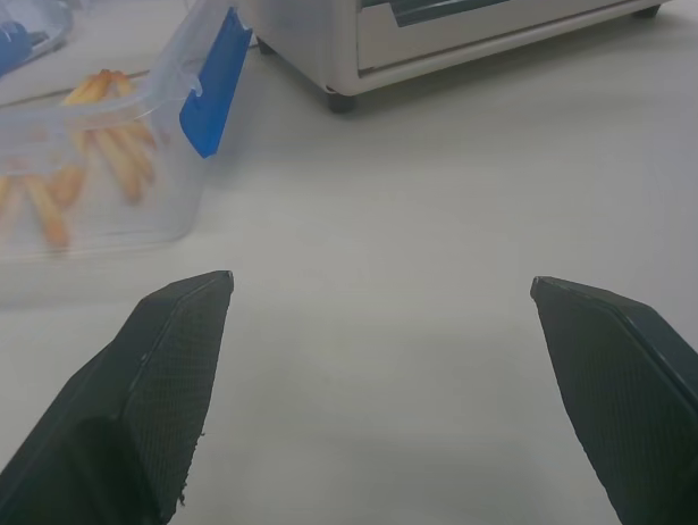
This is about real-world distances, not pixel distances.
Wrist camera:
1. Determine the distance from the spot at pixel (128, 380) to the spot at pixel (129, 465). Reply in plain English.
11 millimetres or so.
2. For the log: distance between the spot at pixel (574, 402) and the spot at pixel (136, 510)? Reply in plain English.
I'd say 76 millimetres.
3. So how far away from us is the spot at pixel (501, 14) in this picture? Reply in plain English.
Depth: 247 millimetres.
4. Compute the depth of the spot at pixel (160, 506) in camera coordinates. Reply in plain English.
It's 65 millimetres away.
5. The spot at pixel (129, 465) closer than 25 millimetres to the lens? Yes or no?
no
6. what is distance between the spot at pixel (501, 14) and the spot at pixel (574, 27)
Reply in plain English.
The distance is about 64 millimetres.
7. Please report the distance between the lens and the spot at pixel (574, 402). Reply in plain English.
It's 83 millimetres away.
